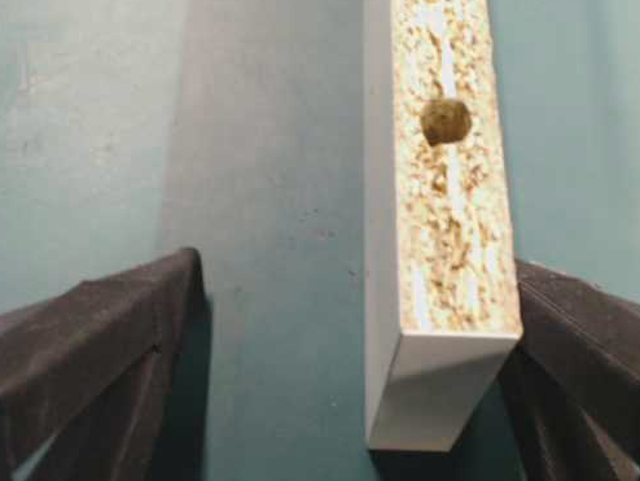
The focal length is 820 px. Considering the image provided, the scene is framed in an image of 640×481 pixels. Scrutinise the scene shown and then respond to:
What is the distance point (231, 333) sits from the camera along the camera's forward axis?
168mm

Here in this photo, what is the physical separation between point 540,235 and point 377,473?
0.063m

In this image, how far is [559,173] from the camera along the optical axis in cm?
18.8

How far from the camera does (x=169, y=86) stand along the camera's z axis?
0.195 m

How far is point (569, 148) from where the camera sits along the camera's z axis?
0.630ft

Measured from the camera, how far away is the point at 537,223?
18.1 centimetres

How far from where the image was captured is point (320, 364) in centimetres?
16.6

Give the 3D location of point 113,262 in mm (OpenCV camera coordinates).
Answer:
(-44, 5, 174)

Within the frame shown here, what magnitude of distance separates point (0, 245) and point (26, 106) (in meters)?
0.035

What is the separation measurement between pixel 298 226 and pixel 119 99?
0.054 meters

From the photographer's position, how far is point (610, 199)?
0.187 m

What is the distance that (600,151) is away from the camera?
19.3 cm

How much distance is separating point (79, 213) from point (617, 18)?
5.54 inches

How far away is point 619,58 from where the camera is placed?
0.673 feet

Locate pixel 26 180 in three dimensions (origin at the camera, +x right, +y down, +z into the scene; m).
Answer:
(-0.065, -0.013, 0.181)

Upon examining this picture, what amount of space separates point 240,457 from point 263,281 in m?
0.036

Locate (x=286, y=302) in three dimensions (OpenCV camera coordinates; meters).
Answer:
(-0.007, 0.013, 0.171)

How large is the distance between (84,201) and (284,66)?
57mm
